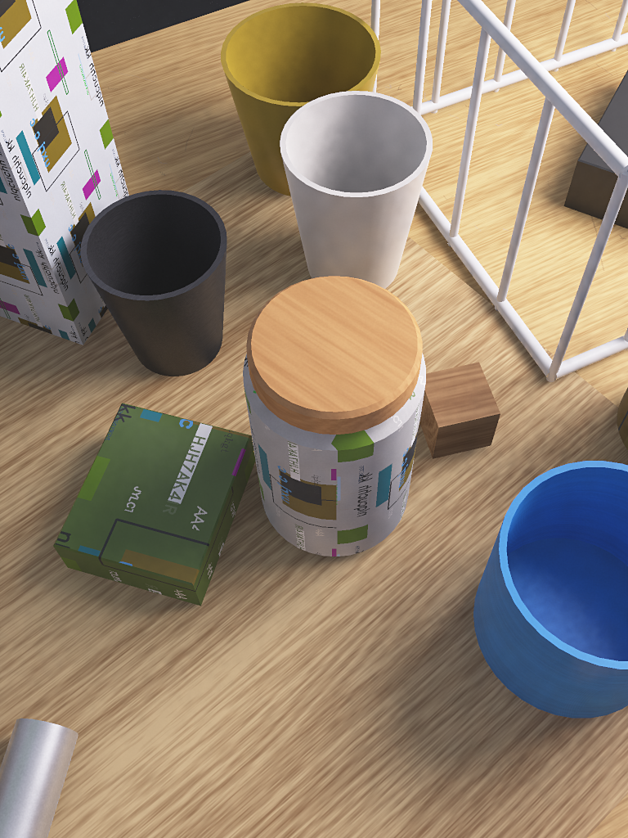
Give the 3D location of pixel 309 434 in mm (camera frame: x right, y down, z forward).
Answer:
(-2, 6, 342)

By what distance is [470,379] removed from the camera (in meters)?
0.452

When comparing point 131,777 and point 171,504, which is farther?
point 171,504

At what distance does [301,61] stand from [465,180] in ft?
0.471

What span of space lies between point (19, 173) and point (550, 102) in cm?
23.6

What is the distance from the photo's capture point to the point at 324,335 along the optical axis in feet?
1.135

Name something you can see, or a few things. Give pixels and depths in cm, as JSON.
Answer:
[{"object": "box", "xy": [158, 503], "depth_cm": 42.4}, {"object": "jar", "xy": [334, 412], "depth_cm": 32.8}]

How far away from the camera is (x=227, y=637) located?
418mm

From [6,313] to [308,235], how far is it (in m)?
0.179

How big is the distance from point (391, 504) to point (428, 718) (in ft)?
0.314

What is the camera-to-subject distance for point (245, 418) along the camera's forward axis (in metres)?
0.480

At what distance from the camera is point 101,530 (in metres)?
0.417

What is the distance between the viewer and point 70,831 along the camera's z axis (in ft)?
1.235

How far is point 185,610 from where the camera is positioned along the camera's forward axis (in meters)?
0.425

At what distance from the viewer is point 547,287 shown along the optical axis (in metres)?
0.523

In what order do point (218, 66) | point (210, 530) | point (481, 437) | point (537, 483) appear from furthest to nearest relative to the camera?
point (218, 66), point (481, 437), point (210, 530), point (537, 483)

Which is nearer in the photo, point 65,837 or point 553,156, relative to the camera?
point 65,837

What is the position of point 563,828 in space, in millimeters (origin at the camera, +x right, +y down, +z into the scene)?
(104, 170, 373)
